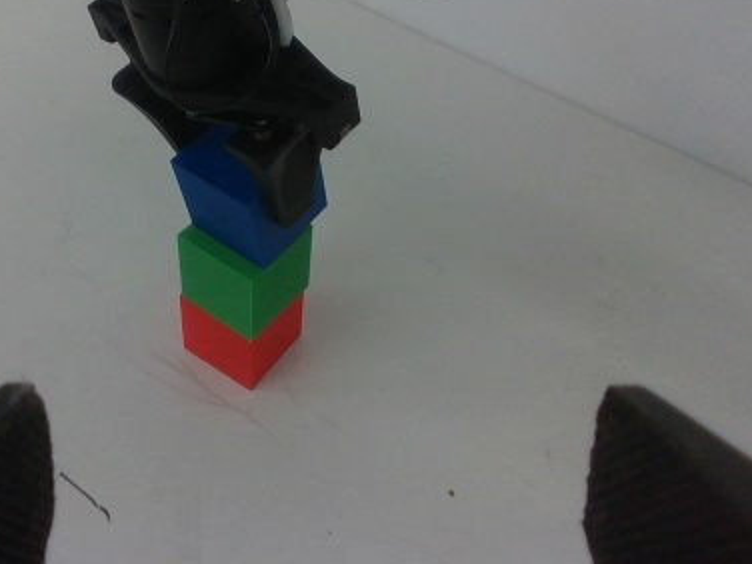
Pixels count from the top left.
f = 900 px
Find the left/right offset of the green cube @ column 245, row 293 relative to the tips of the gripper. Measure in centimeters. Left 2.5 cm
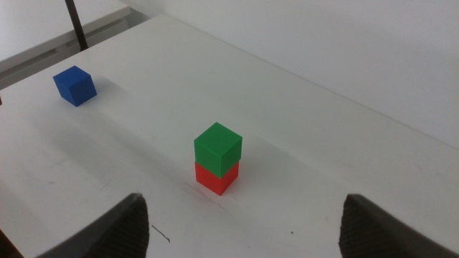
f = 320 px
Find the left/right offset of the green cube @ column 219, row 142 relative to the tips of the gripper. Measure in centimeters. Left 2.3 cm
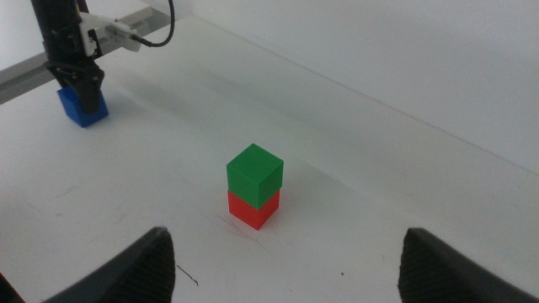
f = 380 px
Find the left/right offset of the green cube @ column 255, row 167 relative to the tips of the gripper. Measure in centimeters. Left 2.5 cm
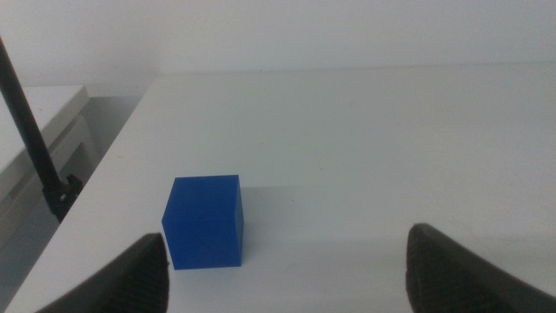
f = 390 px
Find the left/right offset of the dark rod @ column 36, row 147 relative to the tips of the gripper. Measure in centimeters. Left 25.6 cm
